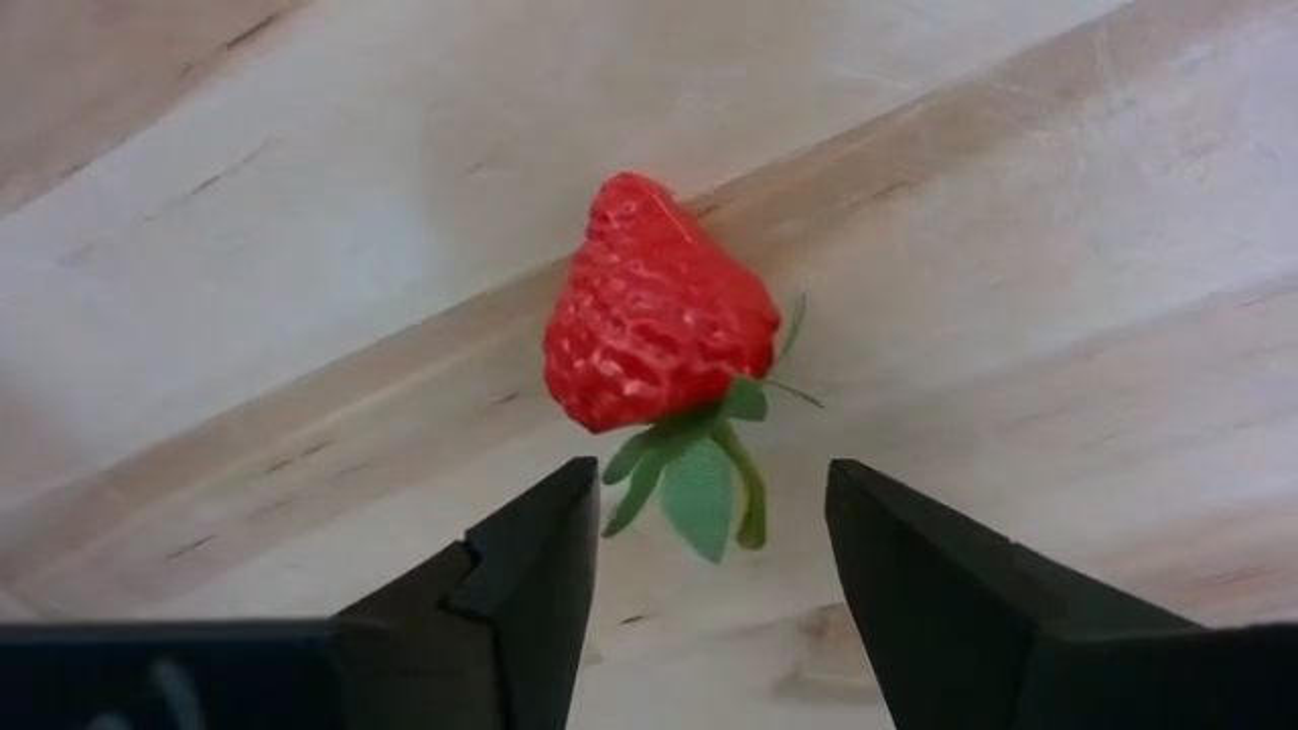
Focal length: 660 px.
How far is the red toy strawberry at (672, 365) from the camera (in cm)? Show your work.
Real size ≈ 3.2 cm
Endpoints: (547, 357), (767, 372)
Size in pixels = √((767 − 547)² + (372 − 357)²) = 221 px
Distance from the camera = focal length × real size ÷ size in pixels = 660 × 3.2 ÷ 221 = 9.6 cm
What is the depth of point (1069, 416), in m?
0.112
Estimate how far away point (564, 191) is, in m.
0.101
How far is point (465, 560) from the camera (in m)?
0.070
